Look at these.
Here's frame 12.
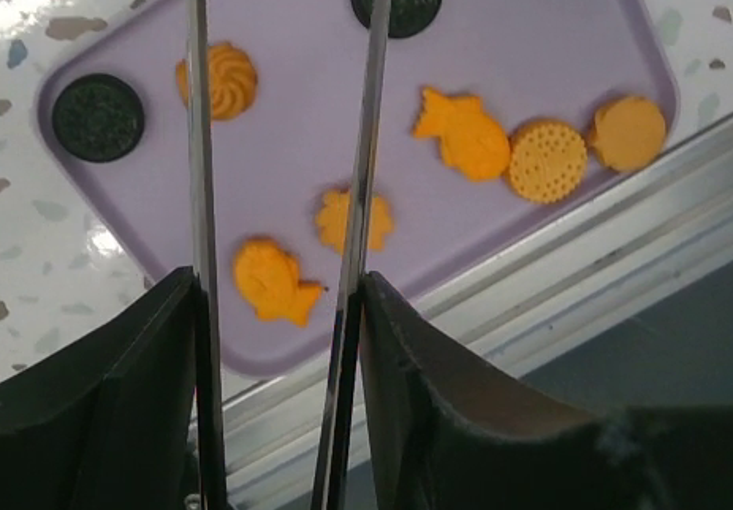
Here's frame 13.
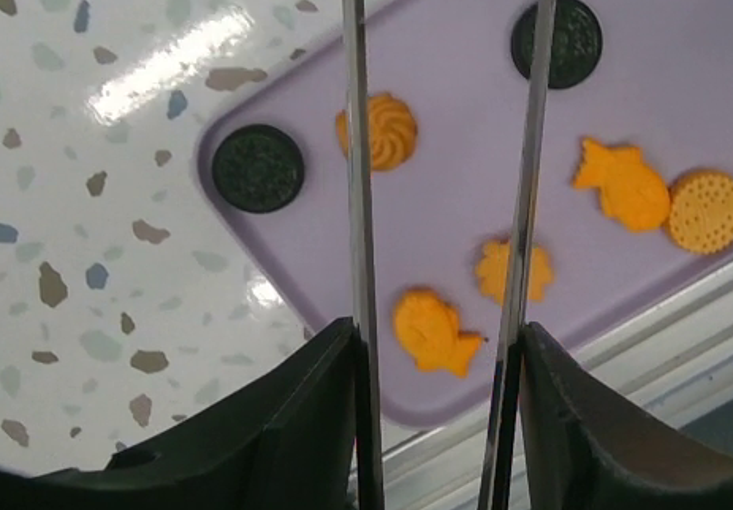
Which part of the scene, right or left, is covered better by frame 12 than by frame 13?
right
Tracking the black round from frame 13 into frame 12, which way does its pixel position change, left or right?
left
